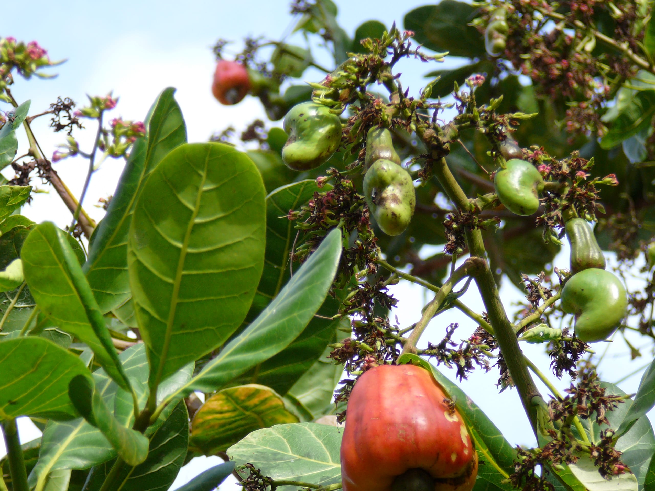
- Figure out the length of the large green leaf located at (194, 251). [cm]
- 10.6 cm or so.
- will need to grip the cashew fruit cluster located at (591, 286), how wide is it
[cm]
- Close to 2.9 cm.
- How long is the cashew fruit cluster located at (591, 286)? [cm]
- It's 5.9 cm long.
